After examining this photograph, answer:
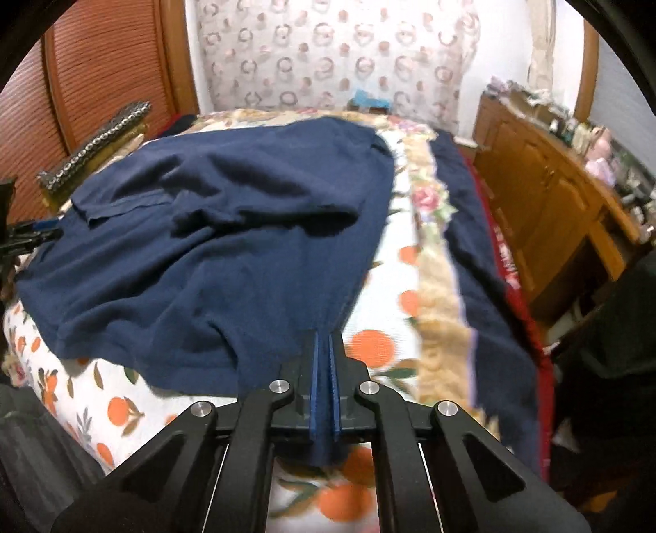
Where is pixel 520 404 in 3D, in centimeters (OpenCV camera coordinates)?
(35.0, 23.4, 29.4)

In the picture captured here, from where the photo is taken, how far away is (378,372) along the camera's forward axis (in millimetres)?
127

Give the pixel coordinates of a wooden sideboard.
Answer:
[545, 213]

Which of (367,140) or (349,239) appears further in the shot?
(367,140)

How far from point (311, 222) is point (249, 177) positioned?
7.3 cm

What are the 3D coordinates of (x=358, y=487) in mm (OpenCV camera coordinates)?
(18, 106, 89)

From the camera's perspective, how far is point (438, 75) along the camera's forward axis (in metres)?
1.332

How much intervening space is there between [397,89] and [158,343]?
214.8 centimetres

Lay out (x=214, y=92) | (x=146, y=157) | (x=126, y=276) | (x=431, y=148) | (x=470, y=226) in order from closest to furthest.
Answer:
(x=126, y=276) → (x=146, y=157) → (x=470, y=226) → (x=431, y=148) → (x=214, y=92)

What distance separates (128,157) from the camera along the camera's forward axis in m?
0.278

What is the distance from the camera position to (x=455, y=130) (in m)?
1.642

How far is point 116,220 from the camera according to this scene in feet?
0.696

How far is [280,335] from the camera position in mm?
137

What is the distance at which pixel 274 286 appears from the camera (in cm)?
15.8

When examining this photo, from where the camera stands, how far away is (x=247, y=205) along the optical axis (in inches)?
7.61

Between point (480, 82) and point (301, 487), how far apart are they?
238.6 cm

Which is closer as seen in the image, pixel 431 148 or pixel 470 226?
pixel 470 226

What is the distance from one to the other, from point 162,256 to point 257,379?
129 mm
